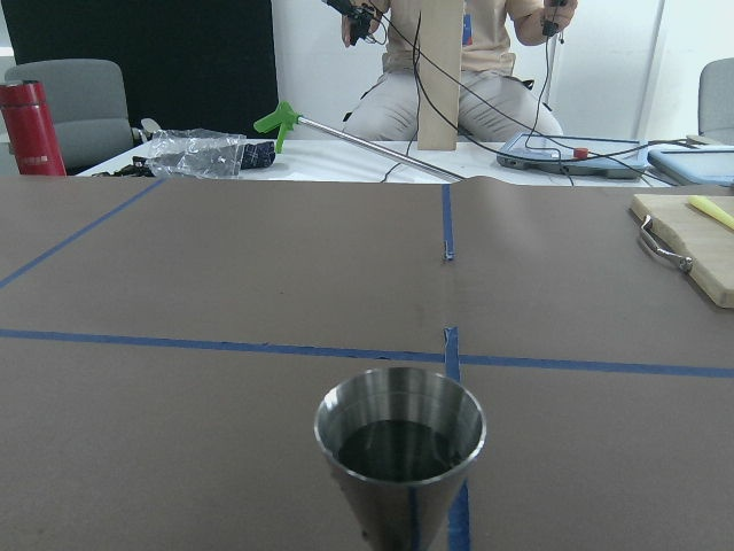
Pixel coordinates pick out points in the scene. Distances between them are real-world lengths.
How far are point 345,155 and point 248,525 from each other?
1099mm

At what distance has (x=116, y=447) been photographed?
301 mm

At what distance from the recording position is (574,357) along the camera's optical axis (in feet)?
1.21

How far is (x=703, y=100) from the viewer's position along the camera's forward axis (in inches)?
77.54

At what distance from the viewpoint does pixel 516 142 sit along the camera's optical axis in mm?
1227

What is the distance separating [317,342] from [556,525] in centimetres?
20.1

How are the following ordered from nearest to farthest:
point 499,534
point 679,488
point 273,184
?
point 499,534, point 679,488, point 273,184

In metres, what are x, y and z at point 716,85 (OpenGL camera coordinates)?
(1.283, 0.710, -1.952)

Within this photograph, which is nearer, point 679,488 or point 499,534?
point 499,534

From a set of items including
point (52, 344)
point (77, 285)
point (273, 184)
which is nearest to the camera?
point (52, 344)

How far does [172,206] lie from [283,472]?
18.60 inches

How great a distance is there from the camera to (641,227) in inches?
21.36

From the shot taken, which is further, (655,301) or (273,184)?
(273,184)

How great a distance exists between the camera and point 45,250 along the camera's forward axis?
0.55 meters

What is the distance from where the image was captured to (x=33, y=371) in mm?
367

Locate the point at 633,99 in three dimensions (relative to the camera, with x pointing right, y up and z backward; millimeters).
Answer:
(1215, 818, -2431)

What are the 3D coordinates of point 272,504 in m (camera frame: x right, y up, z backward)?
(-0.047, -0.112, -0.264)

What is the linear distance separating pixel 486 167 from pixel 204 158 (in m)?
0.59

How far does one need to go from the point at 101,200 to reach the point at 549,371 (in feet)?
1.95

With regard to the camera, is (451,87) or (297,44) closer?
(451,87)

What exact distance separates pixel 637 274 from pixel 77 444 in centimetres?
45.1

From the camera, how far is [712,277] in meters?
0.43

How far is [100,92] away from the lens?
229.9 cm
